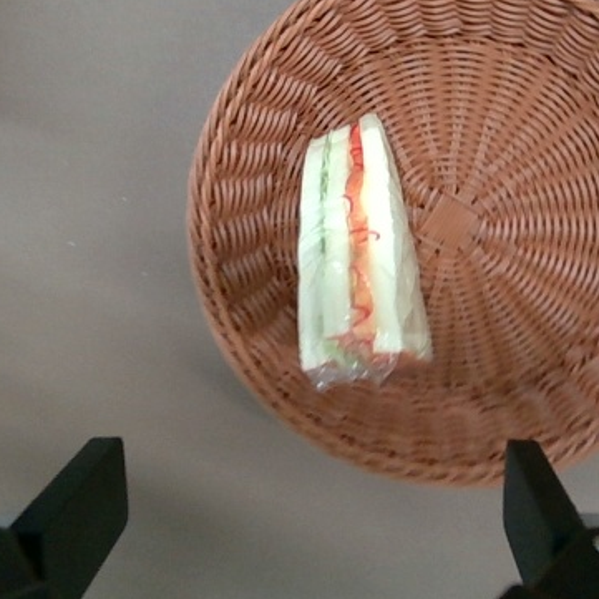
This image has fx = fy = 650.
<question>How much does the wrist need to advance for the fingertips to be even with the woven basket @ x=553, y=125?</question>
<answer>Approximately 225 mm.</answer>
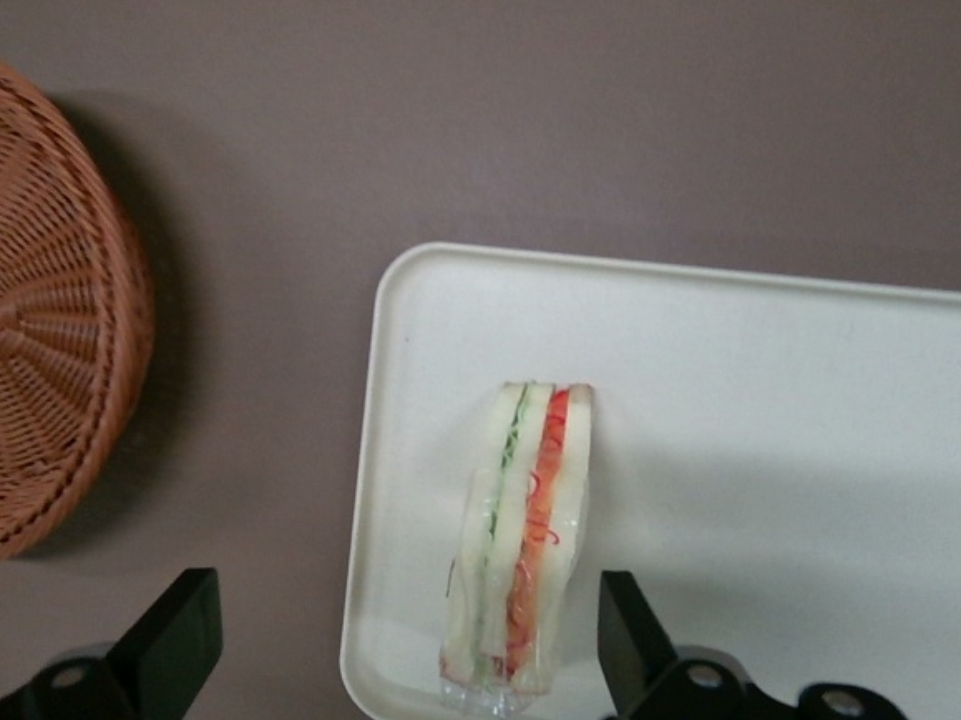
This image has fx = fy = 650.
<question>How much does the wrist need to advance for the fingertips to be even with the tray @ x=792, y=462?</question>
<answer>Approximately 145 mm.</answer>
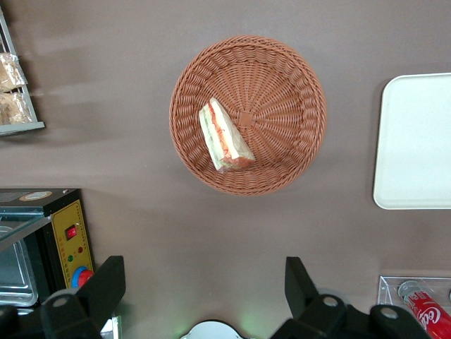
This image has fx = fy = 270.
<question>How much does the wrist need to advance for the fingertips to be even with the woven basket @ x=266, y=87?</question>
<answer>Approximately 392 mm.</answer>
